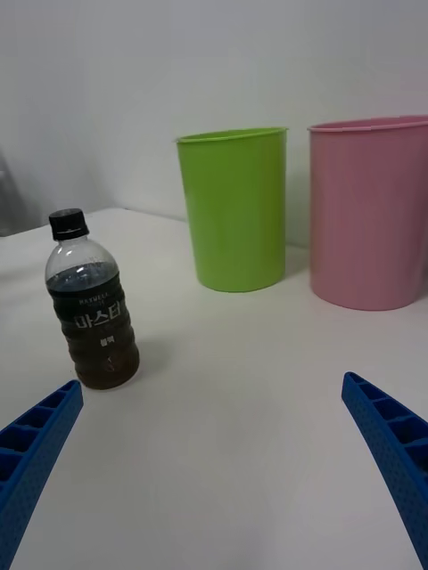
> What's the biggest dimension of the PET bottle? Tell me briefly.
Best guess, 186 mm.
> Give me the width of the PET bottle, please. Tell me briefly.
66 mm or so.
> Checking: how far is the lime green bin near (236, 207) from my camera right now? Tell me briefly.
About 471 mm.
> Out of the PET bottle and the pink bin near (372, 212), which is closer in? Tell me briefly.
The PET bottle is the nearer one.
